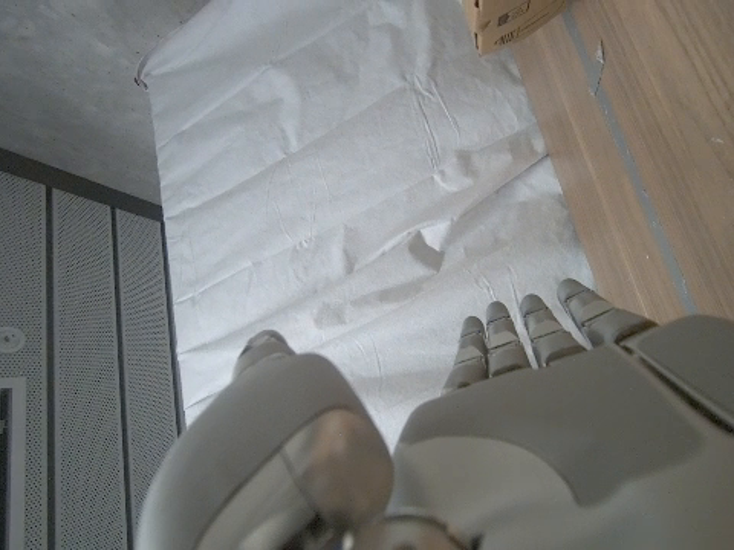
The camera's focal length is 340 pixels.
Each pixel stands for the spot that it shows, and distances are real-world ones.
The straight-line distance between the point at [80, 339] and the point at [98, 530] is 56.2cm.
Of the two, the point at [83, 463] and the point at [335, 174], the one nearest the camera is the point at [335, 174].
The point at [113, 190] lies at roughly 155.9cm from the camera.
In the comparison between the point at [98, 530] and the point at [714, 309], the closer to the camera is the point at [714, 309].
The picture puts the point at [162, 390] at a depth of 144.4cm.
